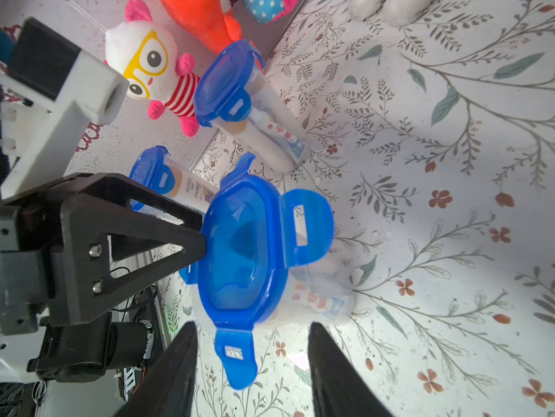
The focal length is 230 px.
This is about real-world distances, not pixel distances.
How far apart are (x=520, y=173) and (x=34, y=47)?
12.83 inches

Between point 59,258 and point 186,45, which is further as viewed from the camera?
point 186,45

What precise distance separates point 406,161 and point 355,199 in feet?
0.193

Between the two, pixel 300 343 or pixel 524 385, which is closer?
pixel 524 385

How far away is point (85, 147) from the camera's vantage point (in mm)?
453

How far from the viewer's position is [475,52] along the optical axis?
0.249 metres

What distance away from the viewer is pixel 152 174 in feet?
0.850

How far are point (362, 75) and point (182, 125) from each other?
33.8 cm

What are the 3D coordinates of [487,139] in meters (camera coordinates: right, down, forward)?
(0.179, -0.056, 0.221)

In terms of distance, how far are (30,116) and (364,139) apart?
0.969ft

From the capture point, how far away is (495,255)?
194 millimetres

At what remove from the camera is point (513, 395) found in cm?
16.8

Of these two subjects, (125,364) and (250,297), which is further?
(125,364)

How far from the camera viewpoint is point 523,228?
0.626 feet

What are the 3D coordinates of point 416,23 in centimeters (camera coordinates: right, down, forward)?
(16.6, -20.9, 29.8)

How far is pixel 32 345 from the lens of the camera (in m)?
0.251

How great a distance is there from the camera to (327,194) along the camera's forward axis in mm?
292
